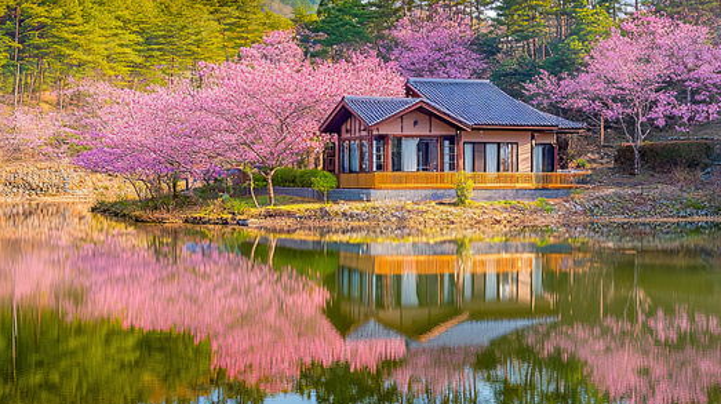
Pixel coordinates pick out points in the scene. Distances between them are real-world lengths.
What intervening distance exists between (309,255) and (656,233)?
11867mm

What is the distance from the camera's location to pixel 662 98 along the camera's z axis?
39.3 m

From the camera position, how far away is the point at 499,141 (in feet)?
121

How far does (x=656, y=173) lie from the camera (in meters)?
37.4

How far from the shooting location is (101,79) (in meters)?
63.9

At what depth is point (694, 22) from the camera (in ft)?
175

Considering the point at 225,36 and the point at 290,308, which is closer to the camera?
the point at 290,308

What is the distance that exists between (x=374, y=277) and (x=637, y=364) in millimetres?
7621

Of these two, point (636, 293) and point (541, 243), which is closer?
point (636, 293)

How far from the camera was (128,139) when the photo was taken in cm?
3369

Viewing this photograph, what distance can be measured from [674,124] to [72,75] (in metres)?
47.5

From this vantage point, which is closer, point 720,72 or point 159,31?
point 720,72

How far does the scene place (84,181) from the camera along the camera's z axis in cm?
5488

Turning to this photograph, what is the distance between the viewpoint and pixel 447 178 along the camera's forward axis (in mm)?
32763

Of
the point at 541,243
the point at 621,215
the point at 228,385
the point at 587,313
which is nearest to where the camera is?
the point at 228,385

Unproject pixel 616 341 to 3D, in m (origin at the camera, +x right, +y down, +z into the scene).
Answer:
(3.41, 1.85, 9.99)

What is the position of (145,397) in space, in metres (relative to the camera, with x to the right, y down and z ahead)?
(-2.21, 2.01, 8.20)

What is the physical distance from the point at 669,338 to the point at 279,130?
25.2m

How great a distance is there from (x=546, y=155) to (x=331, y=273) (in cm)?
2470

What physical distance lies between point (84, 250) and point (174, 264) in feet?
15.6

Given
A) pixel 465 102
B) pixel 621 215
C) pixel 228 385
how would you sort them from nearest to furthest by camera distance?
pixel 228 385 → pixel 621 215 → pixel 465 102

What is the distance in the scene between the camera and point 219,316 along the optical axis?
11.9 m

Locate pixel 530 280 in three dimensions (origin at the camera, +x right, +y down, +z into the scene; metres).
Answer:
(3.40, 1.58, 15.15)
